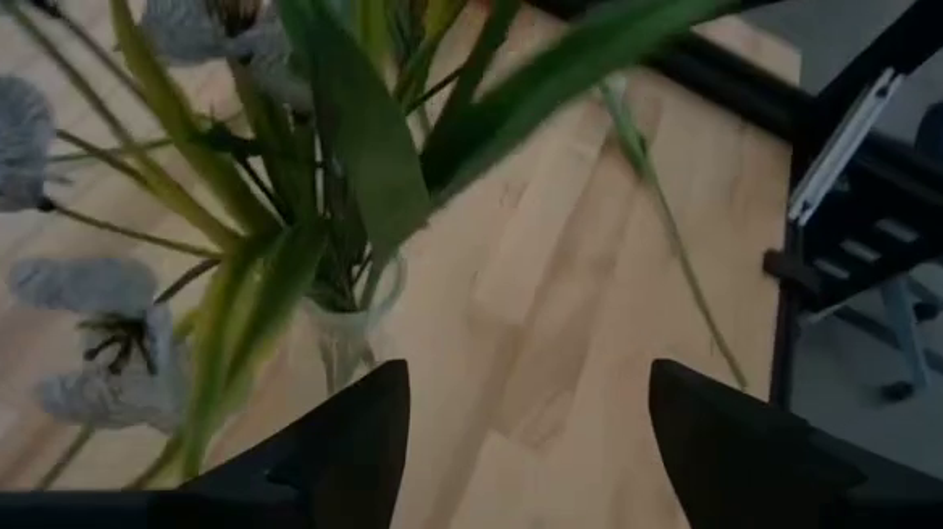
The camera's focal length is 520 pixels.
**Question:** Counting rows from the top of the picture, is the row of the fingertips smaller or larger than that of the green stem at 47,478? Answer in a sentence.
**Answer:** The row number is smaller for the fingertips.

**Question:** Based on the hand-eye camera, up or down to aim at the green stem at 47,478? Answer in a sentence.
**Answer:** In the camera picture, the vertical way to aim at the green stem at 47,478 is down.

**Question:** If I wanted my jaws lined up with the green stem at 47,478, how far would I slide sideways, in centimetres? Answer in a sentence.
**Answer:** Measured left/right from the fingertips, the green stem at 47,478 sits 23.4 centimeters left.

